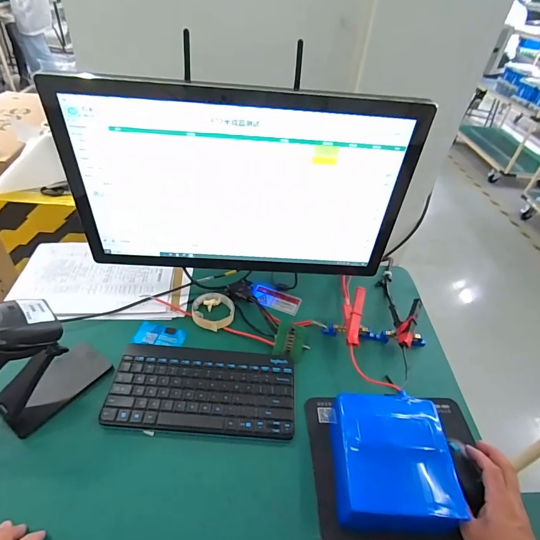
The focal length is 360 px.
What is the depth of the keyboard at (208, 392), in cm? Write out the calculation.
Opposite edges: (111, 384), (294, 398)
Actual size ≈ 29.2 cm
Size in the image = √((294 - 111)² + (398 - 384)²) = 184 px
Distance from the camera = focal length · actual size / size in the image = 360 · 29.2 / 184 = 57.1 cm
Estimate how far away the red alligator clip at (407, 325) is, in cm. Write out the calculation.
Opposite edges: (414, 299), (413, 345)
Actual size ≈ 8.5 cm
Size in the image = √((414 - 413)² + (345 - 299)²) = 46 px
Distance from the camera = focal length · actual size / size in the image = 360 · 8.5 / 46 = 66.5 cm
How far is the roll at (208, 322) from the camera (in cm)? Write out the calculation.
Opposite edges: (191, 312), (234, 312)
Actual size ≈ 8.4 cm
Size in the image = 234 - 191 = 43 px
Distance from the camera = focal length · actual size / size in the image = 360 · 8.4 / 43 = 70.3 cm
